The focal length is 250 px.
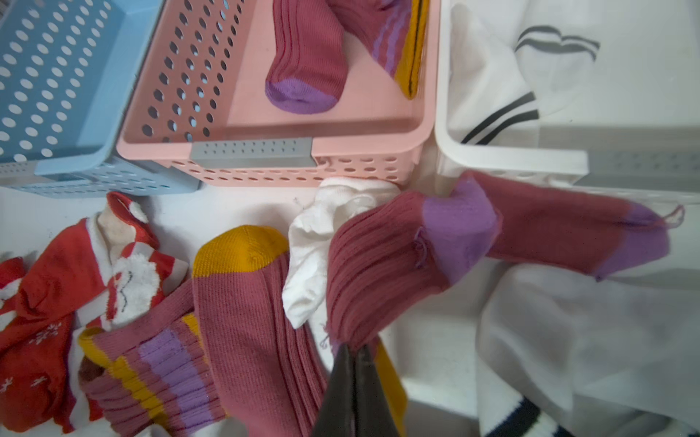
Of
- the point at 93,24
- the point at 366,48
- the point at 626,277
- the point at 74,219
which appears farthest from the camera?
the point at 93,24

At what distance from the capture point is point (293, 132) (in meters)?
0.241

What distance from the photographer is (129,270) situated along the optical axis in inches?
7.71

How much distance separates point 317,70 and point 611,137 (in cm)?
24.6

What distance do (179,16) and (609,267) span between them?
0.367 metres

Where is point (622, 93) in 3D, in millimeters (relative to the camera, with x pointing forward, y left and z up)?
(190, -211, 89)

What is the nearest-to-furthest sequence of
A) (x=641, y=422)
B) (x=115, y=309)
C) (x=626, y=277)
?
1. (x=641, y=422)
2. (x=626, y=277)
3. (x=115, y=309)

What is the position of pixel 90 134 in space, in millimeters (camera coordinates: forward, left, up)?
(298, 318, 93)

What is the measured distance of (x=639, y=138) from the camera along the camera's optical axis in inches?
7.10

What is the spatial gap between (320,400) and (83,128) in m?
0.428

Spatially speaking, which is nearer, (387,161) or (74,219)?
(387,161)

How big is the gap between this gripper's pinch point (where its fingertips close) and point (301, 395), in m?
0.096

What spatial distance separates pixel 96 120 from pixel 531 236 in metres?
0.469

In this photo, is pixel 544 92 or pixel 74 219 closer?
pixel 544 92

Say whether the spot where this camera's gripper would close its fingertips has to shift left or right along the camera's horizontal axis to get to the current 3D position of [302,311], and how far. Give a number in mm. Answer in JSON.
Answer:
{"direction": "left", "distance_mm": 33}

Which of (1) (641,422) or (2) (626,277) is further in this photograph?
(2) (626,277)

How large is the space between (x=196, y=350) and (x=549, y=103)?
32.0cm

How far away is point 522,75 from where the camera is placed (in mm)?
193

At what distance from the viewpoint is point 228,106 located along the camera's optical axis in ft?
0.857

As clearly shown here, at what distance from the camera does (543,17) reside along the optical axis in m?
0.201

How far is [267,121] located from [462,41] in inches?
7.33

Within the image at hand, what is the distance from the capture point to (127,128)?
0.560 feet

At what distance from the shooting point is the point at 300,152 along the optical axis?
137 millimetres

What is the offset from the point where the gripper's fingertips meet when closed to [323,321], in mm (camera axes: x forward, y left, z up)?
(94, 22, -25)

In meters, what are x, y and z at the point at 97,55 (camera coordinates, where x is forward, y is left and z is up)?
(0.319, 0.332, 0.195)

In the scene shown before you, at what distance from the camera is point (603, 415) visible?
144 mm

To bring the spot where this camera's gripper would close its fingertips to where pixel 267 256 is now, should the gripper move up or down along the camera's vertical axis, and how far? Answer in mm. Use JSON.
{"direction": "up", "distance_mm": 24}
